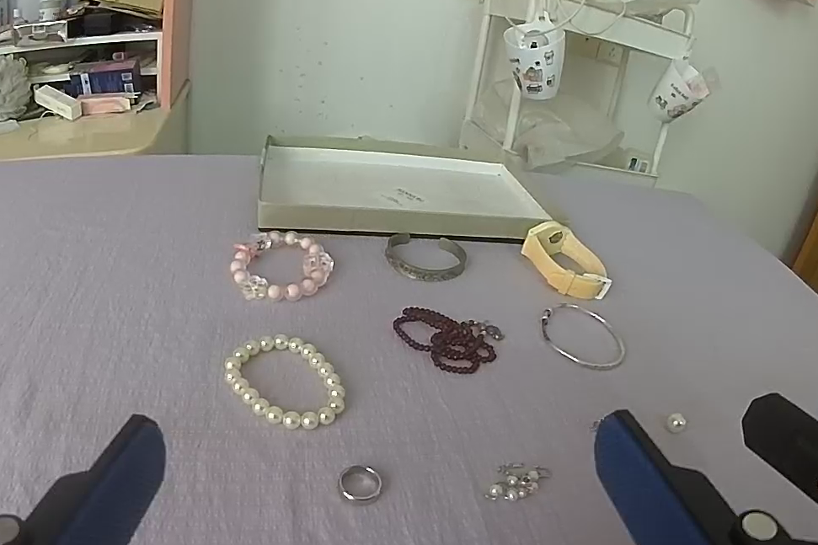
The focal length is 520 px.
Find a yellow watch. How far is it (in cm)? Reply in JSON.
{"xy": [551, 237], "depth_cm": 45.5}
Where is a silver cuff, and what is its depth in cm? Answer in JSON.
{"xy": [401, 237], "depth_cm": 44.7}
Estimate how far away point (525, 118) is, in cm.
86.1
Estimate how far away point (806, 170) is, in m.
1.498
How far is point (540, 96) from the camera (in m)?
0.772
